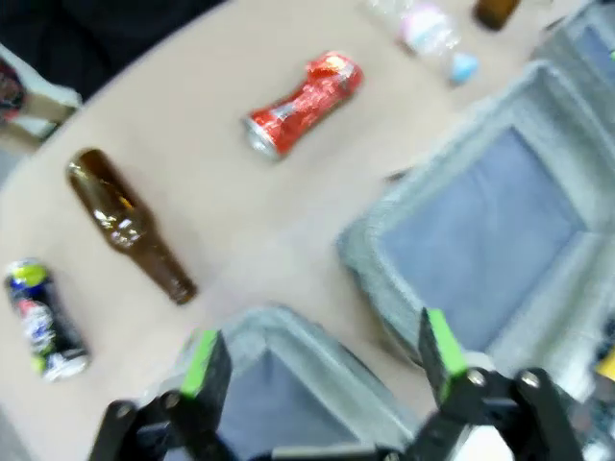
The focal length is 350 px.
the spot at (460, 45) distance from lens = 37.5 centimeters
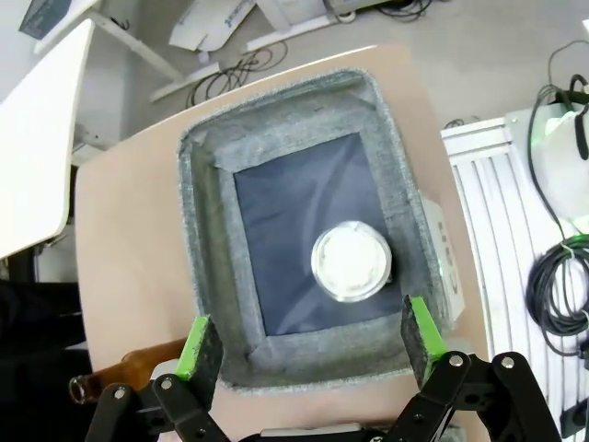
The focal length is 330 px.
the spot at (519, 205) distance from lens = 41.7 centimeters
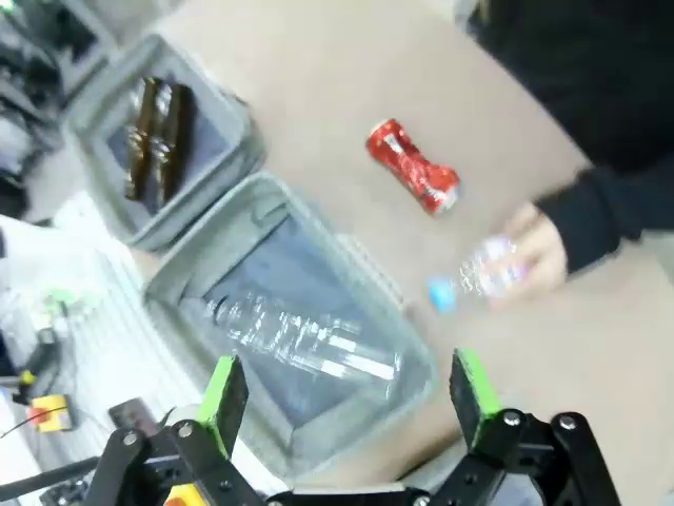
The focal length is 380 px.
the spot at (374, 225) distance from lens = 46.5 centimeters
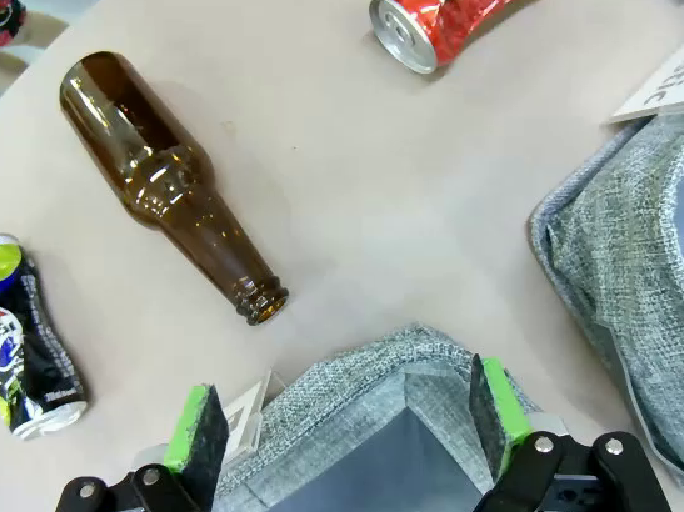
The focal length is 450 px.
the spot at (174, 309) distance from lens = 25.2 centimeters
